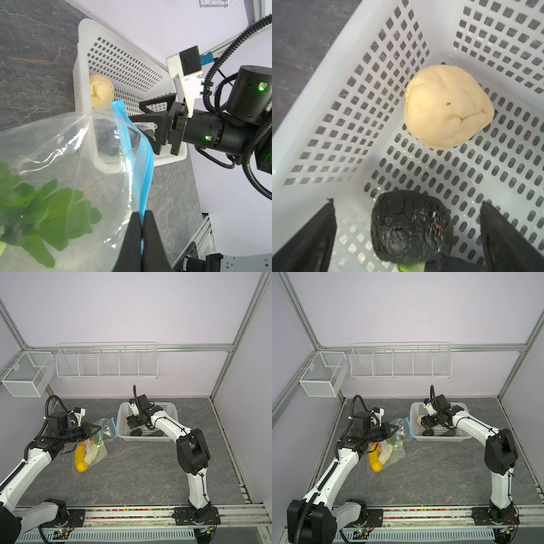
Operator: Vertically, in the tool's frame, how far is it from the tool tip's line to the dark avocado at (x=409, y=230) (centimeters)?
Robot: down: 5.7
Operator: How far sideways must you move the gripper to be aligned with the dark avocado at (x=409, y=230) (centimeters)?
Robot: right: 0.3
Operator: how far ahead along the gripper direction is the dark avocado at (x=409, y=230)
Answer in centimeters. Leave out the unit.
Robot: 2.7
